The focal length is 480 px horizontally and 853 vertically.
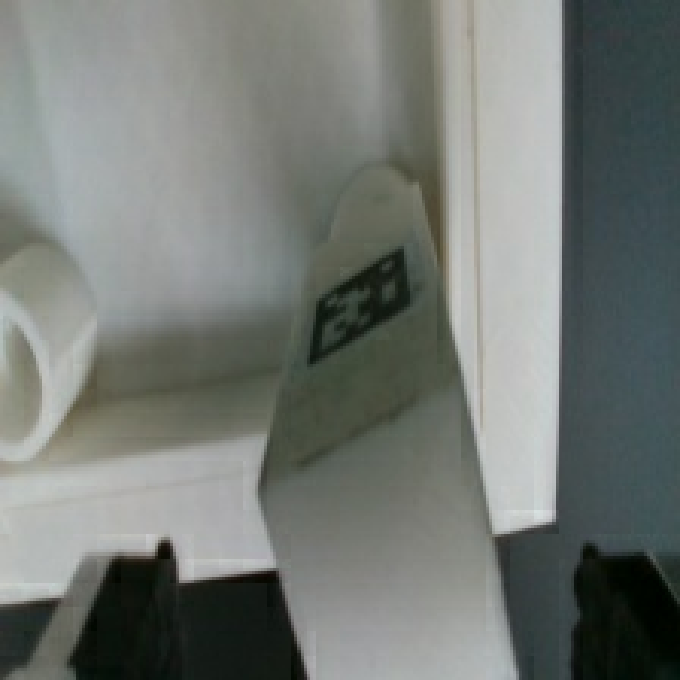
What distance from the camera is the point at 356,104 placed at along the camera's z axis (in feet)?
0.481

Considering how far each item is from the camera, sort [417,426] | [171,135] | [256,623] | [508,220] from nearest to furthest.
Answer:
[417,426], [508,220], [171,135], [256,623]

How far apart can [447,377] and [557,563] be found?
0.136m

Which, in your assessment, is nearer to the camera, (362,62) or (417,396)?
(417,396)

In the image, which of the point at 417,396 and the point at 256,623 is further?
the point at 256,623

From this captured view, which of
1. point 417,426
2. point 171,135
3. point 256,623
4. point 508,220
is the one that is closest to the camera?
point 417,426

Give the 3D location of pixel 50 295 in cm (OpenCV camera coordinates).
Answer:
(-9.2, -0.7, 15.0)

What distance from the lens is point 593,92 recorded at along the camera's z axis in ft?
0.474

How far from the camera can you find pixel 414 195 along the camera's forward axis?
0.134m

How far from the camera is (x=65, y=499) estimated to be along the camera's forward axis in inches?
5.96

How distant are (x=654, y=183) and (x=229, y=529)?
0.145m

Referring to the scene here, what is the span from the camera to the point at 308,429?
0.075 m

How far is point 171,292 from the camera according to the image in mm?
163

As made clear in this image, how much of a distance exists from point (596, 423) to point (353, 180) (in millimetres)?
96

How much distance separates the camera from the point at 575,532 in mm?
176

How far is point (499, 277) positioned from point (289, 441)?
0.076m

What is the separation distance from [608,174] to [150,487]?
0.498ft

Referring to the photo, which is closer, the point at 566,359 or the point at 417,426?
the point at 417,426

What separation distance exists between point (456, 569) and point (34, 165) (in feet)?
0.504

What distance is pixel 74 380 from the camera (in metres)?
0.156

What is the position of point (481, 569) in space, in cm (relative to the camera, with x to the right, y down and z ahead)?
(2.0, 2.0, 7.1)

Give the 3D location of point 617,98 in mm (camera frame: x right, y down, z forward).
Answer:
(82, -40, 144)

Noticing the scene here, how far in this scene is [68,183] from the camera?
15.7cm
